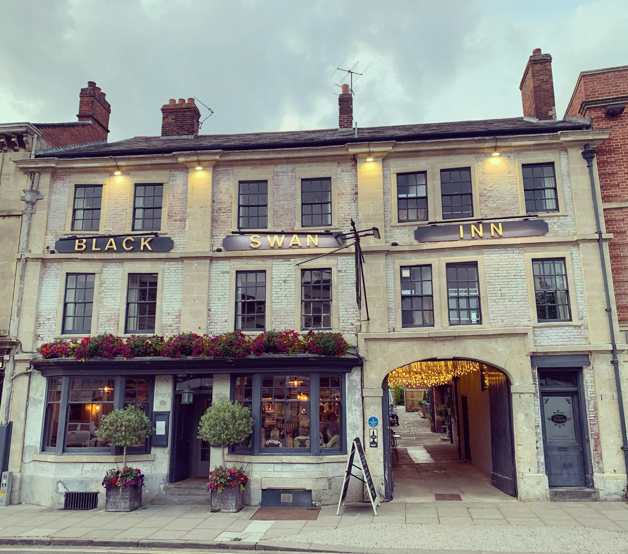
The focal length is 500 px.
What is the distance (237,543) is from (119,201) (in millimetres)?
10704

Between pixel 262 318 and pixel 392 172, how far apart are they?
5885 mm

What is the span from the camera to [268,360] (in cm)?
1360

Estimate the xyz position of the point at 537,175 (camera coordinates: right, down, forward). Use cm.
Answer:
(659, -299, 1484)

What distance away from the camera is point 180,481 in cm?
1436

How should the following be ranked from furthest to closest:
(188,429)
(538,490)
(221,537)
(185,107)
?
(185,107)
(188,429)
(538,490)
(221,537)

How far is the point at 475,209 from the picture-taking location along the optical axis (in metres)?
14.7

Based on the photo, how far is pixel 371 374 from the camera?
13.9 m

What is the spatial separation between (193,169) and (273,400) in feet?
24.5

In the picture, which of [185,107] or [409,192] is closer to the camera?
[409,192]

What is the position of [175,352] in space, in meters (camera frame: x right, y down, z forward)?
(-3.80, 2.08, 13.80)

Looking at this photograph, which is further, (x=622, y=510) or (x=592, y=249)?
(x=592, y=249)

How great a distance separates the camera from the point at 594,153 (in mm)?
14367

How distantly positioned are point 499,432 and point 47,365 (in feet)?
42.9

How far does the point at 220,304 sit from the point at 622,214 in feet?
39.5

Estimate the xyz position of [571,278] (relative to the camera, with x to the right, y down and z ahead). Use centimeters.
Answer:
(714, 4, 1394)

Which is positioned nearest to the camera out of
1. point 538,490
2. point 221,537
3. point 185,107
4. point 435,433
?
point 221,537

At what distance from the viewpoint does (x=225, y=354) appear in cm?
1361

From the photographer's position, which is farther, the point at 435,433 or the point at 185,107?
the point at 435,433

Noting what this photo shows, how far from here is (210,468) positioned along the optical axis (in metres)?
13.9

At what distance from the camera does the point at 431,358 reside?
45.6 feet

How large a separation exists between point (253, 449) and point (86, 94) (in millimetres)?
15223

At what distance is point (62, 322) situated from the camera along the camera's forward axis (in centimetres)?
1507
